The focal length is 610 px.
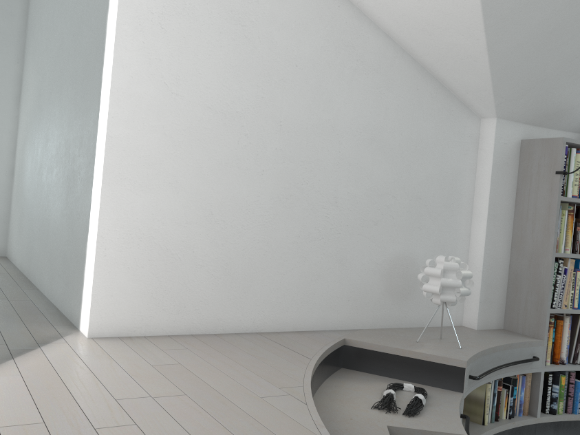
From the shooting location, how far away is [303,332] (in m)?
3.62

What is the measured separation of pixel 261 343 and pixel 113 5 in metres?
1.88

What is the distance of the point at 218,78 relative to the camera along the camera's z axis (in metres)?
3.27

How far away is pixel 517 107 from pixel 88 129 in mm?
2799

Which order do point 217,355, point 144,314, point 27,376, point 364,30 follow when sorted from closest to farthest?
1. point 27,376
2. point 217,355
3. point 144,314
4. point 364,30

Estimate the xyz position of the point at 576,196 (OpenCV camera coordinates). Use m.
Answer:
(1.95, -0.14, 4.18)

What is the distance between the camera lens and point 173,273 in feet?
10.5

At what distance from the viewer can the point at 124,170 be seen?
3.04 meters

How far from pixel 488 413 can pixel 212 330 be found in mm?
1892

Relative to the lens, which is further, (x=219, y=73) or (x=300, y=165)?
(x=300, y=165)

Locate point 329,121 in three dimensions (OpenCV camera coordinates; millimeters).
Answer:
(240, -577, 3660)

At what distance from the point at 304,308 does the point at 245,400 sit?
1.39 metres

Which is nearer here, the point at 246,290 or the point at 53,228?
the point at 246,290

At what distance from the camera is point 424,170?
408 centimetres

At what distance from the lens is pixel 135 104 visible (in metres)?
3.05

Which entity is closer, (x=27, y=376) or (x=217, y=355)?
(x=27, y=376)

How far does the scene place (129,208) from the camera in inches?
121

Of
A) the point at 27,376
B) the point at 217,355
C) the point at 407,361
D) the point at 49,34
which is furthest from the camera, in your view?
the point at 49,34

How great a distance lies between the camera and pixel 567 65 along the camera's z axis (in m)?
3.84

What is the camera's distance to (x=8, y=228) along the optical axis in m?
5.85

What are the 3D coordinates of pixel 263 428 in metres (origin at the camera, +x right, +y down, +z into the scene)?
(-0.09, 0.69, 2.02)

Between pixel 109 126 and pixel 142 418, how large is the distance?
5.02ft

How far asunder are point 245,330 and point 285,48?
162 cm
